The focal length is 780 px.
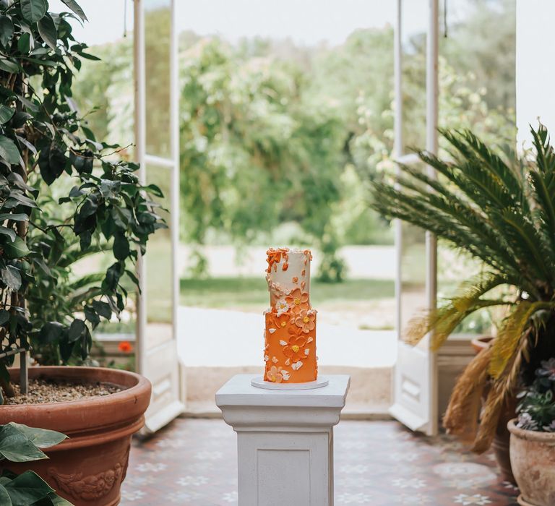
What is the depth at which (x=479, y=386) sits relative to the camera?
159 inches

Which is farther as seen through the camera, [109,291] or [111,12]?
[111,12]

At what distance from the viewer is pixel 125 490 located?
403 centimetres

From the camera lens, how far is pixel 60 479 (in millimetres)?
2746

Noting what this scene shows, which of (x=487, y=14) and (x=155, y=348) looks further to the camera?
(x=487, y=14)

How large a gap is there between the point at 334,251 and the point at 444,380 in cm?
998

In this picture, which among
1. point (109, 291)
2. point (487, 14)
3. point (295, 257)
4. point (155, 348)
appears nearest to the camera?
point (295, 257)

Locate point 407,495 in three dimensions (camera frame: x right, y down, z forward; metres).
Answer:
(0.66, 1.22, 3.92)

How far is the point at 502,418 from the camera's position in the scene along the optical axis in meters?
4.11

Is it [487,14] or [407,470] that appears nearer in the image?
[407,470]

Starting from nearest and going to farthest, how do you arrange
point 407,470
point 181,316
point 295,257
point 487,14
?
point 295,257, point 407,470, point 487,14, point 181,316

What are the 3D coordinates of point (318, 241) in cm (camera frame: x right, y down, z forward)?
(81, -22, 1549)

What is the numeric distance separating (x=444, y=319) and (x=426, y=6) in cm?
221

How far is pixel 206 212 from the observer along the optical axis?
13.5 m

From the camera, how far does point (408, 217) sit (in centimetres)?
426

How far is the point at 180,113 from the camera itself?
11.7m

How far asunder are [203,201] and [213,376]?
723 centimetres

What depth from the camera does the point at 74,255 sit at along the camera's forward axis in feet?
14.0

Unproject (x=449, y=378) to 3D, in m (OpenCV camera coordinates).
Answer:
(1.21, 0.89, 5.50)

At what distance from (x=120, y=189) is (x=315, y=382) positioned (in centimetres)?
103

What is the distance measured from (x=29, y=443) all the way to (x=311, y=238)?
13437mm

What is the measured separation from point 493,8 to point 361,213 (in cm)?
712

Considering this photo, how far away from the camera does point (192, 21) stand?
12.5 meters
